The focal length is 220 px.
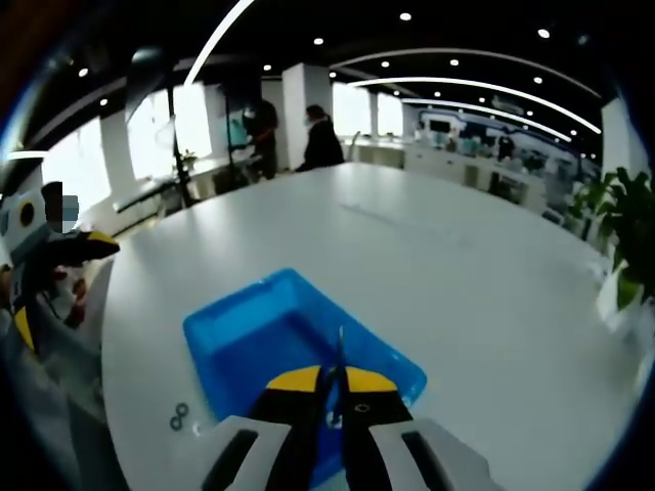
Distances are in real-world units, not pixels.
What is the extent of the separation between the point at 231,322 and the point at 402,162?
10.125 ft

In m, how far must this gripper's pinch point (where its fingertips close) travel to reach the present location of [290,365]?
0.08

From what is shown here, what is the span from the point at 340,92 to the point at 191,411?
5.51 m

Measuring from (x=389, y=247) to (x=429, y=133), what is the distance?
18.011 feet

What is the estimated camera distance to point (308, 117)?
1630 millimetres

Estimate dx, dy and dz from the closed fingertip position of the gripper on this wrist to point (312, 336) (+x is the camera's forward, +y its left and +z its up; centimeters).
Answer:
(8.1, 2.1, -1.1)

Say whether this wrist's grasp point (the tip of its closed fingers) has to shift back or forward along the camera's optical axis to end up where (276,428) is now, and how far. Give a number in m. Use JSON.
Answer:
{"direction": "back", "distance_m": 0.075}

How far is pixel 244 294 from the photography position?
192 mm

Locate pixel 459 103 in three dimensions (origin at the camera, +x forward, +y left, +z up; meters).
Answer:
(3.758, -3.373, 4.165)

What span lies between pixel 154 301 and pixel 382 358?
32.9cm

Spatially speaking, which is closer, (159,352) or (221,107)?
(159,352)

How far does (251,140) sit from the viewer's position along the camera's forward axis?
1686mm

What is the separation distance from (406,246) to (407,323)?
174 mm

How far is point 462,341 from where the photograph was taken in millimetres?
192

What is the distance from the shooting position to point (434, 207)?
52.4 cm

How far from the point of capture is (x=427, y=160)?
2.18 metres

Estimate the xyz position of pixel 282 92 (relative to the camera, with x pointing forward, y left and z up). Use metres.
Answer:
(3.405, 0.978, 3.544)

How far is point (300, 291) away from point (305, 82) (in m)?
4.20

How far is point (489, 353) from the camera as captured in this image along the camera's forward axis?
17.1 cm

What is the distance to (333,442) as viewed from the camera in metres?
0.12

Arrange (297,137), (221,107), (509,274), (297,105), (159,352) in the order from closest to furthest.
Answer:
(159,352) < (509,274) < (221,107) < (297,105) < (297,137)

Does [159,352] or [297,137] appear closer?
[159,352]

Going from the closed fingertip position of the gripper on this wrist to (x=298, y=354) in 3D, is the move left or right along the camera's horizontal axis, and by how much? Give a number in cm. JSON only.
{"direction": "left", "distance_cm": 3.4}

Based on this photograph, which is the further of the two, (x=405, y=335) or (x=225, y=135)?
(x=225, y=135)

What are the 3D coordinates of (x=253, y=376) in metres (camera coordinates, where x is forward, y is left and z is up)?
(0.169, 0.070, -0.104)

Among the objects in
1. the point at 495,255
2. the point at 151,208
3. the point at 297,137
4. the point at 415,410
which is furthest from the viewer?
the point at 297,137

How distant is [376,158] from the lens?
9.785 ft
